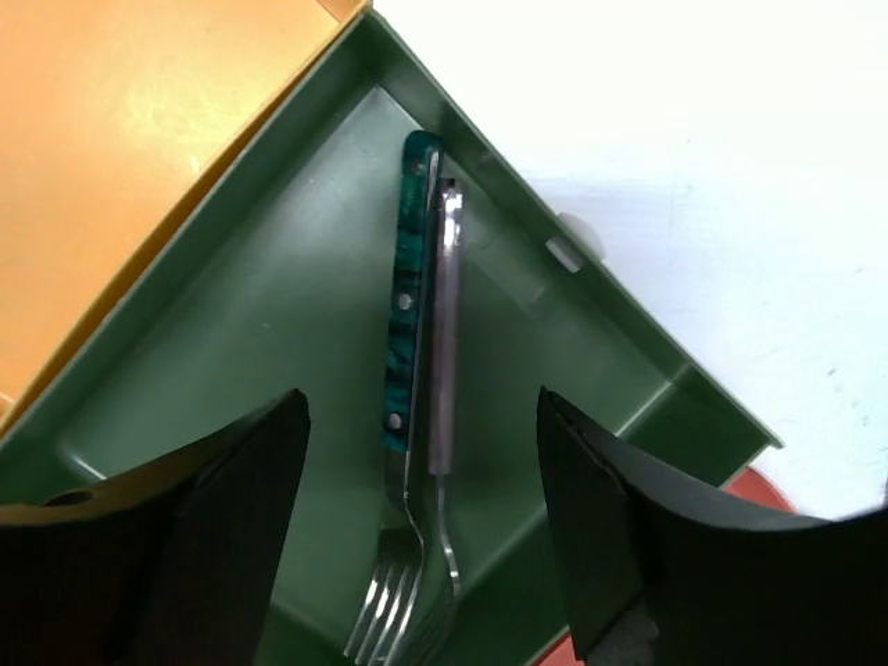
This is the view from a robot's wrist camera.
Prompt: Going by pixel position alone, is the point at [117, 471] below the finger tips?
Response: yes

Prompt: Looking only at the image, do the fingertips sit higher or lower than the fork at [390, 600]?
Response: higher

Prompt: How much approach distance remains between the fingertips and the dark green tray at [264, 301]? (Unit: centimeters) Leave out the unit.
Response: 6.2

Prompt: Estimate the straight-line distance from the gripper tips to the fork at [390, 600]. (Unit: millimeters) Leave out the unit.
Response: 141

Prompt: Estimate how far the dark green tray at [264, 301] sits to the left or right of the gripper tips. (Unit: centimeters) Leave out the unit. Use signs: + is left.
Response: 6.4

